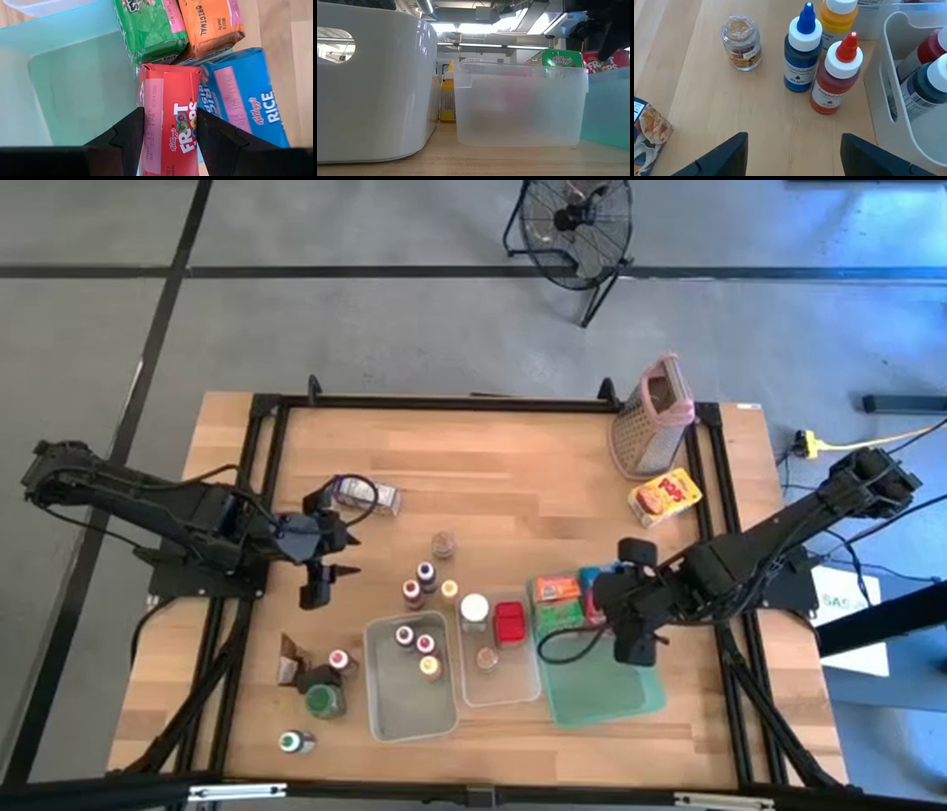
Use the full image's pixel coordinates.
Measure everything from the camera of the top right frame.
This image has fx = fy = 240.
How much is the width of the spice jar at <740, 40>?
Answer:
4 cm
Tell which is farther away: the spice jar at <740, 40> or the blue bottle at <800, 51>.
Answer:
the spice jar
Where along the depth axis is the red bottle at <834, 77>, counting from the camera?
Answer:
19 cm
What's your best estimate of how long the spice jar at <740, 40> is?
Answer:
6 cm
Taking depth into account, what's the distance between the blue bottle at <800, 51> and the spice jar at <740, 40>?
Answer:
7 cm
